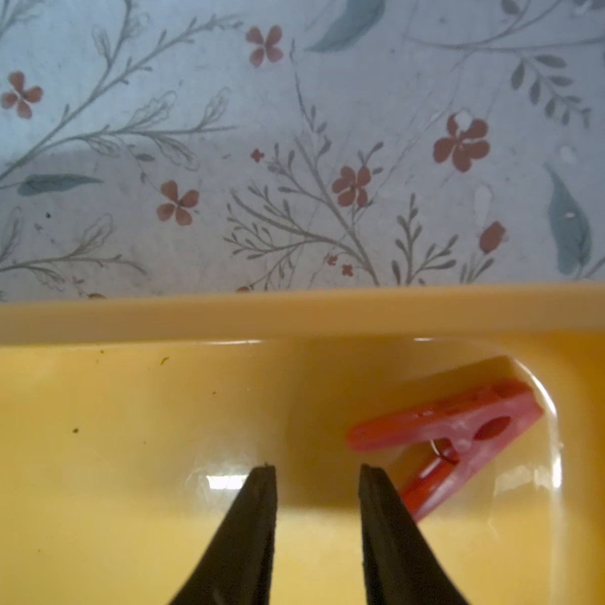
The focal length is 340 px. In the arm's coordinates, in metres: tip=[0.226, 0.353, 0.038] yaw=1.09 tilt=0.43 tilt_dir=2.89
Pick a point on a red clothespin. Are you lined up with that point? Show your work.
Red clothespin: pixel (473, 423)
Spot straight below the gripper: (323, 456)
Error right in the picture ≈ 0.046 m
Error up in the picture ≈ 0.014 m
Picture right, in the arm's axes = (cos(yaw), sin(yaw)) = (cos(1.09), sin(1.09)) = (0.462, 0.887)
Picture up, in the arm's axes = (-sin(yaw), cos(yaw)) = (-0.887, 0.462)
Move = error right × picture right + error up × picture up = 0.046 × (0.462, 0.887) + 0.014 × (-0.887, 0.462) = (0.009, 0.047) m
Goal = tip + move = (0.226, 0.353) + (0.009, 0.047) = (0.235, 0.400) m
Length of the move = √(0.009² + 0.047²) = 0.048 m
Lined up (within 0.02 m)? 0.048 ≥ 0.02, so no
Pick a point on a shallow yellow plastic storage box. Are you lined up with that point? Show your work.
Shallow yellow plastic storage box: pixel (53, 439)
Spot straight below the gripper: (323, 456)
Error right in the picture ≈ -0.095 m
Error up in the picture ≈ 0.002 m
Picture right, in the arm's axes = (cos(yaw), sin(yaw)) = (cos(1.09), sin(1.09)) = (0.462, 0.887)
Picture up, in the arm's axes = (-sin(yaw), cos(yaw)) = (-0.887, 0.462)
Move = error right × picture right + error up × picture up = -0.095 × (0.462, 0.887) + 0.002 × (-0.887, 0.462) = (-0.046, -0.083) m
Goal = tip + move = (0.226, 0.353) + (-0.046, -0.083) = (0.180, 0.270) m
Length of the move = √((-0.046)² + (-0.083)²) = 0.095 m
Lined up (within 0.02 m)? 0.095 ≥ 0.02, so no
